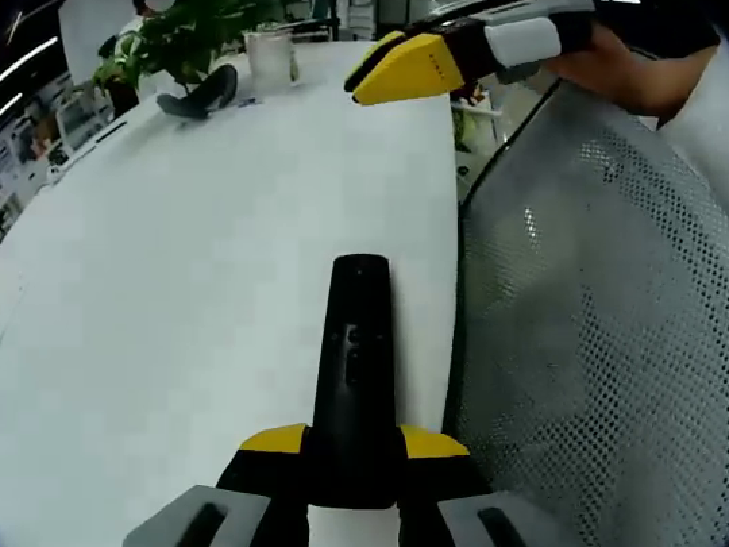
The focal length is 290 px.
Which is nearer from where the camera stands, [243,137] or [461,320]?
[461,320]

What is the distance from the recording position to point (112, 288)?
195 mm

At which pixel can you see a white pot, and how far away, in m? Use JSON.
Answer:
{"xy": [272, 56], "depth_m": 0.410}

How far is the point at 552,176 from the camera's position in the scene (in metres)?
0.145

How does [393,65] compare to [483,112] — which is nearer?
[393,65]

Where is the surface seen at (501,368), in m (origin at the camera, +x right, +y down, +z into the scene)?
(0.081, 0.055, 0.148)

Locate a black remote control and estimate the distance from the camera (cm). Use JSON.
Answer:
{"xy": [357, 372], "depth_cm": 12.3}

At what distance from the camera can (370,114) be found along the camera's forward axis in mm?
384

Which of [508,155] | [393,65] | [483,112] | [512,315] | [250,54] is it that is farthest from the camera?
[483,112]

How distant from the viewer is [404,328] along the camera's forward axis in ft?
0.582

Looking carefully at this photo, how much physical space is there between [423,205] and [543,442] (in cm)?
20.8

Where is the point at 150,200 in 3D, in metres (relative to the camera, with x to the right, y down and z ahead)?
(-0.265, -0.094, 0.274)

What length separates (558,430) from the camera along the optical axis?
98 mm

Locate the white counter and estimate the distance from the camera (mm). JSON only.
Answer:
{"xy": [180, 342], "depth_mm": 169}

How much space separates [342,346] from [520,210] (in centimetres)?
14.5

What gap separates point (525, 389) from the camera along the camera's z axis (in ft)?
0.417

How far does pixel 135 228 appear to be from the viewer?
9.60 inches

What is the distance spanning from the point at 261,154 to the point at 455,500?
0.364 m

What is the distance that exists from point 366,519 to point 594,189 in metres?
0.213

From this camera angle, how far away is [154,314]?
7.16 inches
